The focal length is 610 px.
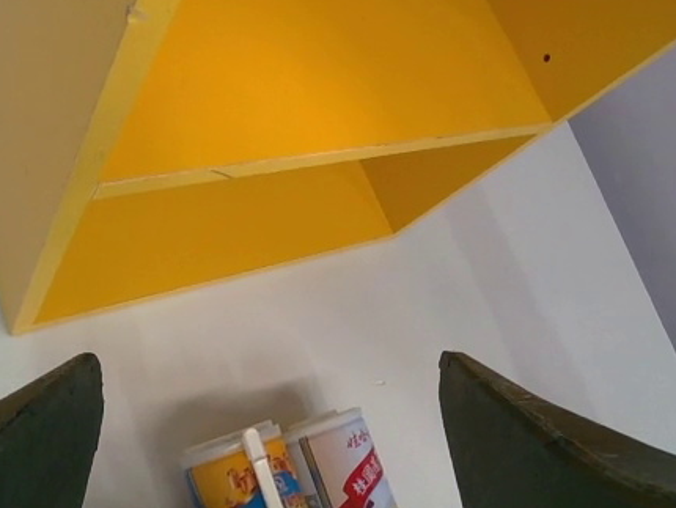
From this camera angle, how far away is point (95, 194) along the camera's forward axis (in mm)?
234

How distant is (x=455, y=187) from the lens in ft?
1.667

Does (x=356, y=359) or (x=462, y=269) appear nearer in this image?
(x=356, y=359)

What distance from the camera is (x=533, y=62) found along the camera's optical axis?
43.7 centimetres

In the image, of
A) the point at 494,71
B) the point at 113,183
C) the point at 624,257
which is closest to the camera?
the point at 113,183

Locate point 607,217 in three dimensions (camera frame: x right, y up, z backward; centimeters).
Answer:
(33.5, 4.4, -80.2)

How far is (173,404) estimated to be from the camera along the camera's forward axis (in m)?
0.402

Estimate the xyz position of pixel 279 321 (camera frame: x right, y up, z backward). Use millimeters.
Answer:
(-47, -53, -475)

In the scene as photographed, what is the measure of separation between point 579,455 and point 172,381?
36.0 centimetres

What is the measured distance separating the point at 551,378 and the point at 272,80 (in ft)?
1.491

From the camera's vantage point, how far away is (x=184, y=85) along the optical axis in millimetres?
270

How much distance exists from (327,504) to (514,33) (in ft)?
1.116

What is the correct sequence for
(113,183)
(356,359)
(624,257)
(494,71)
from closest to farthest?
(113,183)
(494,71)
(356,359)
(624,257)

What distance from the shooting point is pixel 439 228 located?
24.44 inches

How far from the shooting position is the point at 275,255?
0.489m

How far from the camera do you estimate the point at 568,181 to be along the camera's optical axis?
78.8 centimetres

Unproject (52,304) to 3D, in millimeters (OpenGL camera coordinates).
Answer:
(-183, -32, -375)

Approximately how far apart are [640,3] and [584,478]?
37.9cm

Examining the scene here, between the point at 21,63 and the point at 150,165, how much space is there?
6.4 cm

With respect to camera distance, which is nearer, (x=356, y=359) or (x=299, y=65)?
(x=299, y=65)

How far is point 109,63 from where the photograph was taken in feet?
0.556

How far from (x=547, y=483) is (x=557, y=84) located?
386 mm
